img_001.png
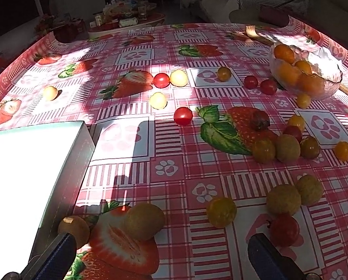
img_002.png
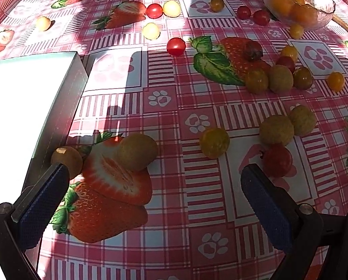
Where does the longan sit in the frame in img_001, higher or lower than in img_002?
lower
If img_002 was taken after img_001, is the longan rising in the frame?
yes
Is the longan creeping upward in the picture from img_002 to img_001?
no
